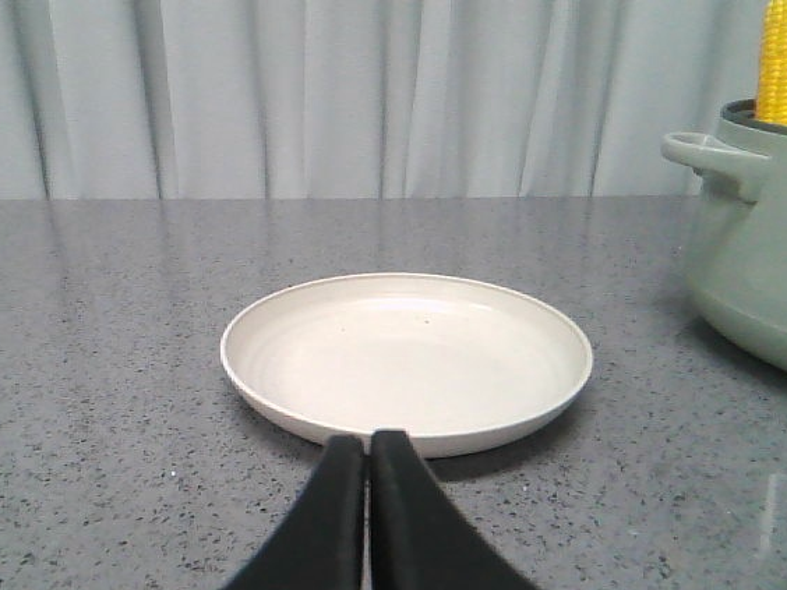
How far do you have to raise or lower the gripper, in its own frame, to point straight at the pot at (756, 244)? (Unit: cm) 3.0 cm down
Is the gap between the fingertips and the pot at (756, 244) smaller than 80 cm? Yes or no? Yes
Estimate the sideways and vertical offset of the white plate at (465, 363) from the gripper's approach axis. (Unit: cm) 6.3 cm right and 10.1 cm down
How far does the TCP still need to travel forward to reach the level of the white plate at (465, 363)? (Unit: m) Around 0.250 m
